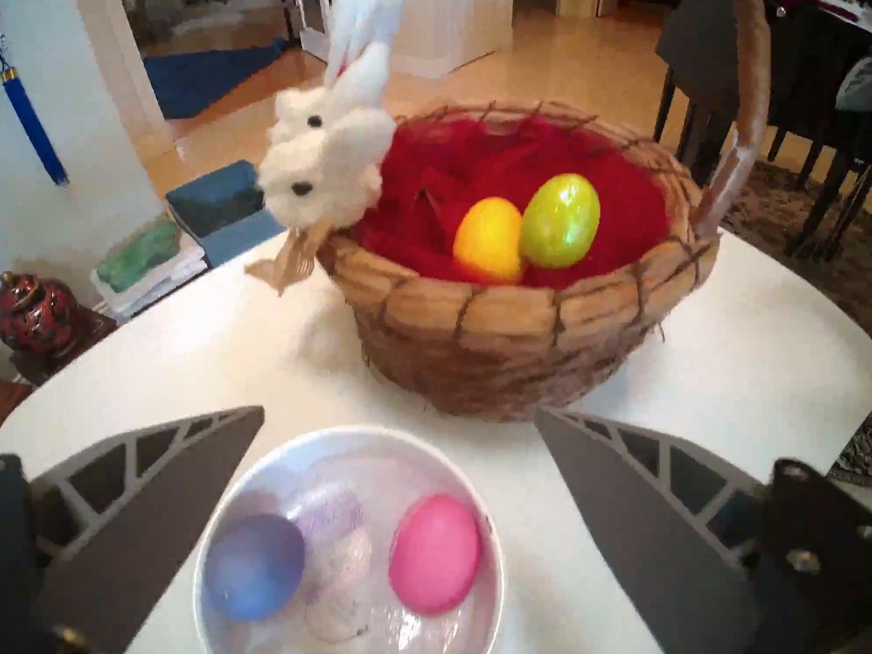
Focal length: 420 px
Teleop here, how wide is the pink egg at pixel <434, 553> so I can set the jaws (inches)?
1.5 in
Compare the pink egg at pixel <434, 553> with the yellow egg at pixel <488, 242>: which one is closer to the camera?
the pink egg
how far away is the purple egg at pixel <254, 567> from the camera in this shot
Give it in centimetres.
16.5 cm
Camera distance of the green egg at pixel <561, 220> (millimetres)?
186 mm
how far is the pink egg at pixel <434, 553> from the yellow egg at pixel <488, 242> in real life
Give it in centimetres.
14.4 cm
